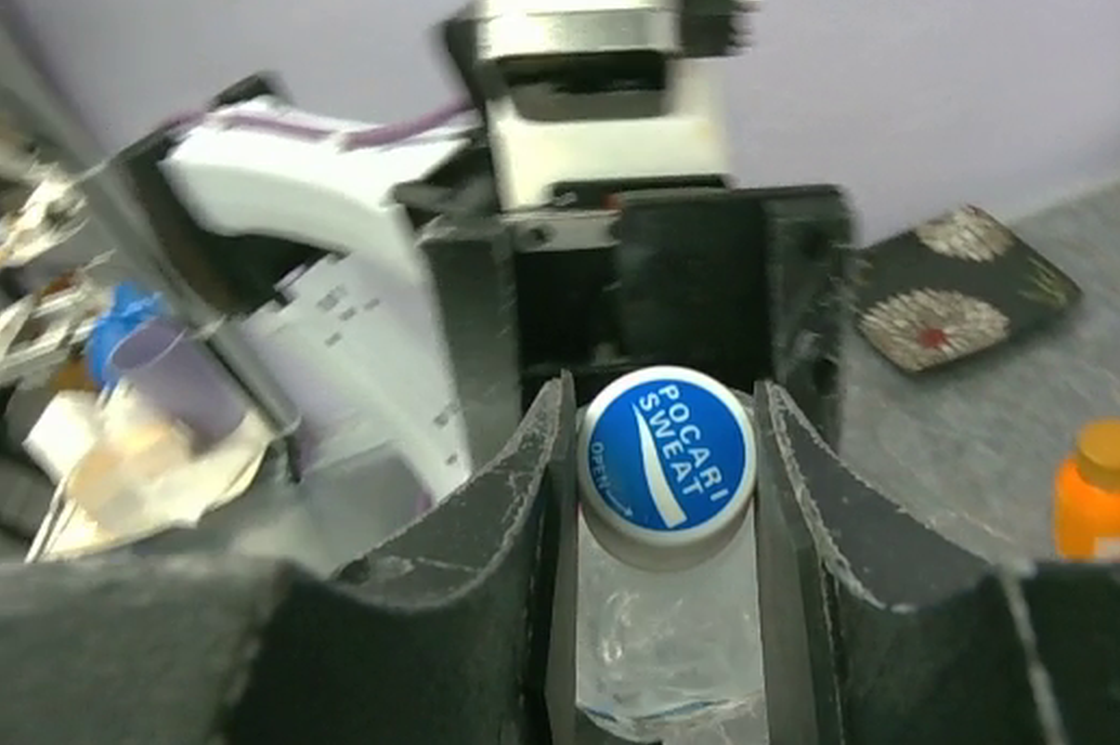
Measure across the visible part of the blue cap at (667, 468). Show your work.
Actual span ≈ 2.8 cm
Endpoints: (667, 367), (667, 544)
Span in the image = 544 - 367 = 177 px
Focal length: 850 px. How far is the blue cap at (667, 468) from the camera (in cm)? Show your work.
Distance from the camera = focal length * actual span / span in the image = 850 * 2.8 / 177 = 13.4 cm
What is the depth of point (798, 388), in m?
0.212
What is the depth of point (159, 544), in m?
0.837
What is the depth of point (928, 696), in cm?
4.7
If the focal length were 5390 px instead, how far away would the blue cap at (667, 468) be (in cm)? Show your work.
Distance from the camera = focal length * actual span / span in the image = 5390 * 2.8 / 177 = 85.3 cm
